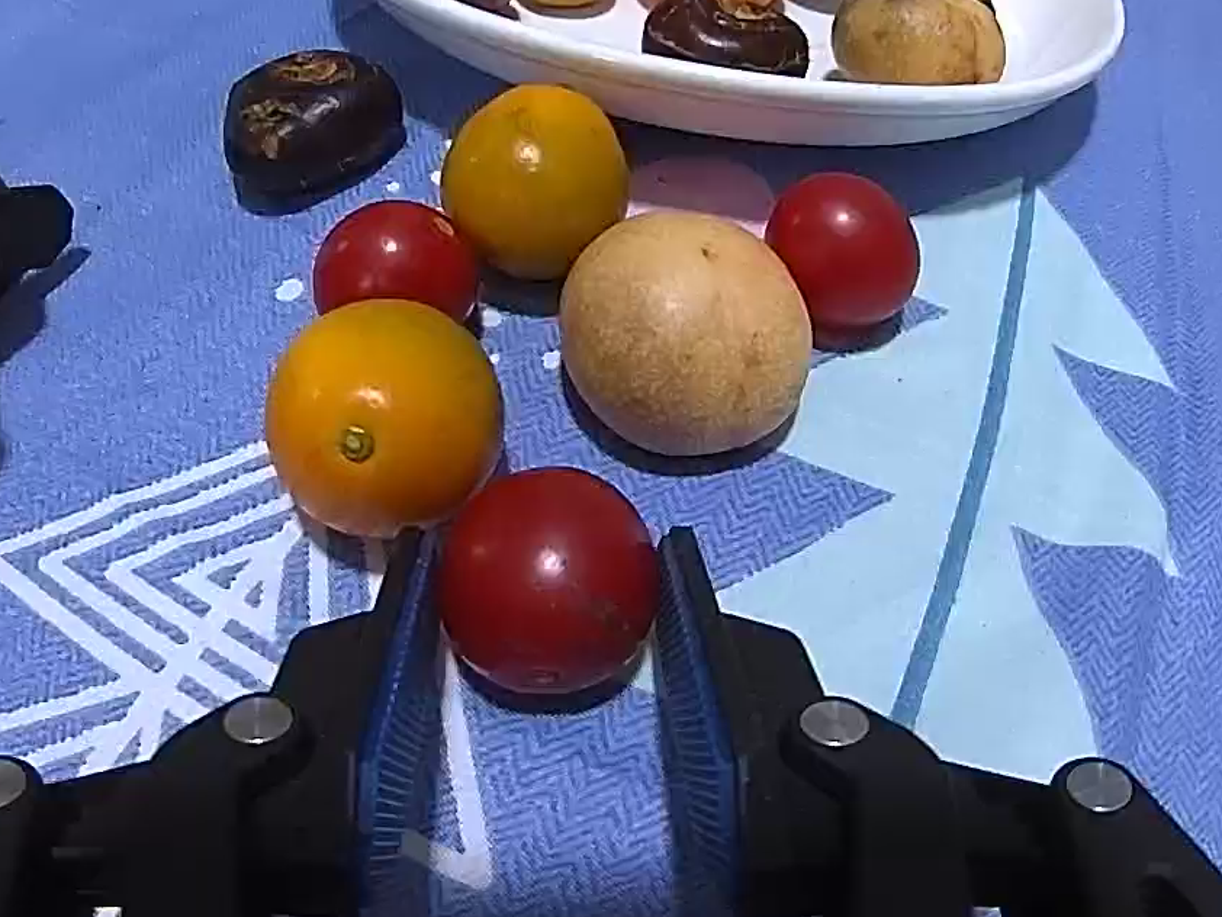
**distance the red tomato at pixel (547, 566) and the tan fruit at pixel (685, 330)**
They're about 4.6 cm apart.

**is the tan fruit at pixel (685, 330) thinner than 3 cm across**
No

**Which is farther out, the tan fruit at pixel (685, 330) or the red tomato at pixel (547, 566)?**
It would be the tan fruit.

